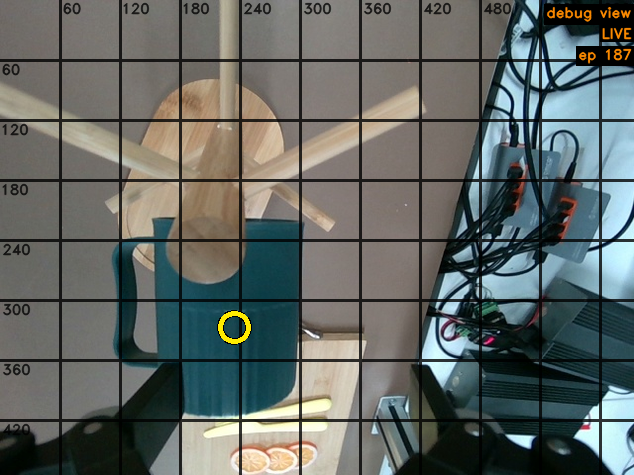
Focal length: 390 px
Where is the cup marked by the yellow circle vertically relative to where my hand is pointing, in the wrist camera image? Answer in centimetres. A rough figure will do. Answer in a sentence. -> On the wrist cam picture, the cup marked by the yellow circle is away from where the fingers aim, vertically, by 3 cm up.
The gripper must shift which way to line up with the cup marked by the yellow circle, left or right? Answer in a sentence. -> To line up with the cup marked by the yellow circle, the gripper must shift left.
